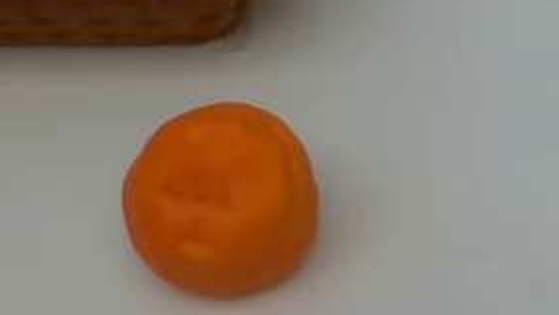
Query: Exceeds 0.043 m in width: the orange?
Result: Yes.
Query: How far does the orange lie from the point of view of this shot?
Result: 0.418 m.
